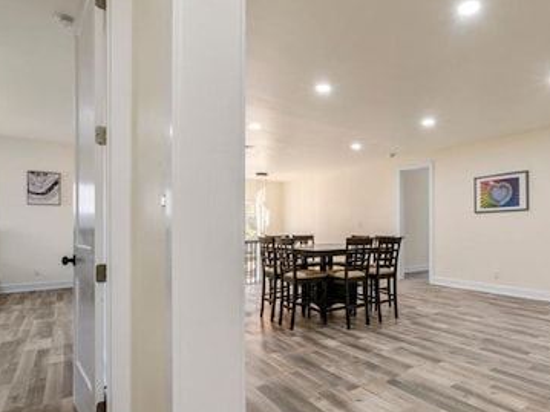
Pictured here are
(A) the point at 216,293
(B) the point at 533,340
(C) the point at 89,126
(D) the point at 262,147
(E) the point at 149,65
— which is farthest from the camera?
(D) the point at 262,147

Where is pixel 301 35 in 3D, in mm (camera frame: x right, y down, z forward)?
(242, -1254, 2904)

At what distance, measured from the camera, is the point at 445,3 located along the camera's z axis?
2.29 metres

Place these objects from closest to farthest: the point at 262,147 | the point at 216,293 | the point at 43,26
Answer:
the point at 216,293, the point at 43,26, the point at 262,147

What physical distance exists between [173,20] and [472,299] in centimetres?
516

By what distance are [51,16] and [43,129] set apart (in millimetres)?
3813

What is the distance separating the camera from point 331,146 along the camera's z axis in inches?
252

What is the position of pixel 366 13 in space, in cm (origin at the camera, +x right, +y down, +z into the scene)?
(64, -127, 250)

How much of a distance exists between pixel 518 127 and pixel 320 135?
113 inches

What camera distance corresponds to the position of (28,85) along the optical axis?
4.71m

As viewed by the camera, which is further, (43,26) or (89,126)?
(43,26)

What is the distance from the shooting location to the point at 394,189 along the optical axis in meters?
7.19

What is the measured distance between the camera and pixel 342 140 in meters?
5.97

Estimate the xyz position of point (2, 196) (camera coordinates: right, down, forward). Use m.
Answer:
(-4.19, -0.08, 7.05)

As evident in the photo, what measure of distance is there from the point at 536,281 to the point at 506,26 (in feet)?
12.4

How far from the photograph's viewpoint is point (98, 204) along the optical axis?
1850 millimetres

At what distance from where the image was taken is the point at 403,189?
7455 millimetres

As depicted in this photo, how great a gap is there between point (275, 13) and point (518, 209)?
4.41 m

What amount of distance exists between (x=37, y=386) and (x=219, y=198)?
257 cm

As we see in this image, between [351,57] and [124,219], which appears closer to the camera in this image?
[124,219]

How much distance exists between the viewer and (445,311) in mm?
4148

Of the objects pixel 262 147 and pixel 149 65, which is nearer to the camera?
pixel 149 65

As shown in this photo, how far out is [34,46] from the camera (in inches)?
148
